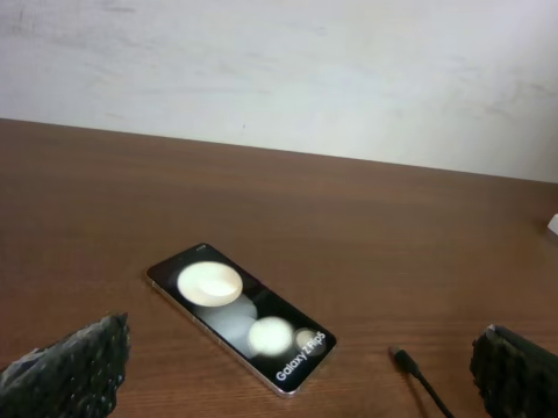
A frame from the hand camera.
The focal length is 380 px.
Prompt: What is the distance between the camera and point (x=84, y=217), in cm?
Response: 39.6 centimeters.

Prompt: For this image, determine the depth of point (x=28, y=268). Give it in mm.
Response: 324 millimeters.

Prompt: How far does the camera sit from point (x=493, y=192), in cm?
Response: 68.6 centimeters.

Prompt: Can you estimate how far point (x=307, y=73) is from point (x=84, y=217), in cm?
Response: 37.8 centimeters.

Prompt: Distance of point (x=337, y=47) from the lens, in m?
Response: 0.572 meters.

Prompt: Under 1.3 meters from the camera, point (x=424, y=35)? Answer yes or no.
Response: Yes.

